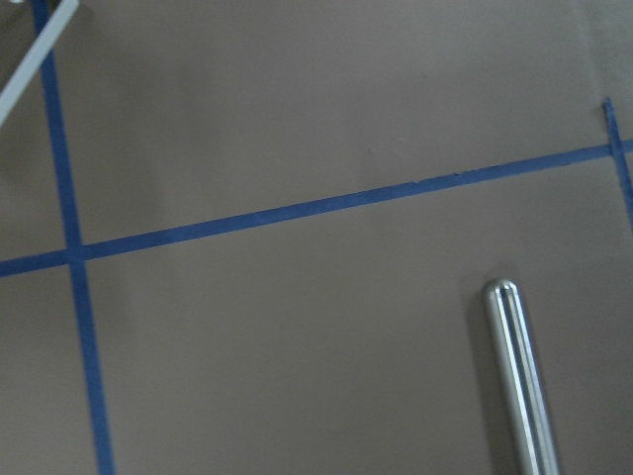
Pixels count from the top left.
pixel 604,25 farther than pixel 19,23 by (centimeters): 6.4
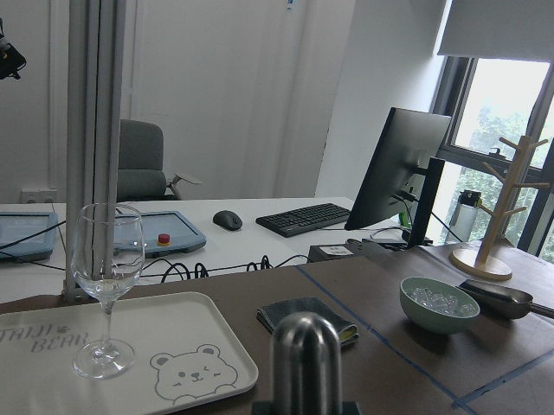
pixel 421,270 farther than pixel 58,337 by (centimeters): 43.4
